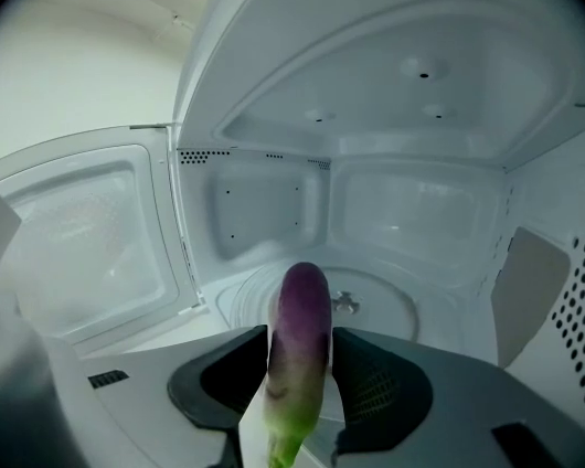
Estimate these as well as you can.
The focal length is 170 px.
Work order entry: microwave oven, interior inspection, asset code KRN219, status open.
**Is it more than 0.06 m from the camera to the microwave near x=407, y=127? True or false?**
True

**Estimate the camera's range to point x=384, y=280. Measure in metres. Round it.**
0.21 m, roughly.

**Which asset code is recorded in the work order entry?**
KRN219

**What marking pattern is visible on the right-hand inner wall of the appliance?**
Rows of dark round holes

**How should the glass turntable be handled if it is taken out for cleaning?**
It should be lifted carefully with both hands, as glass may break if dropped.

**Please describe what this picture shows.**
A gripper holds a purple and green elongated vegetable-like object in front of an open microwave with a white interior and a glass turntable.

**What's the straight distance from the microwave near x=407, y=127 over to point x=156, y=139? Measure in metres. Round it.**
About 0.28 m apart.

